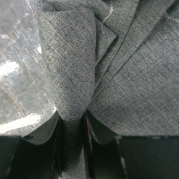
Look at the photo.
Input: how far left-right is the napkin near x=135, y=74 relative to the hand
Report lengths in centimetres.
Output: Right 5.6 centimetres
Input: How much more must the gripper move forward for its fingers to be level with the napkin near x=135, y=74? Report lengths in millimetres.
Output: 13 millimetres
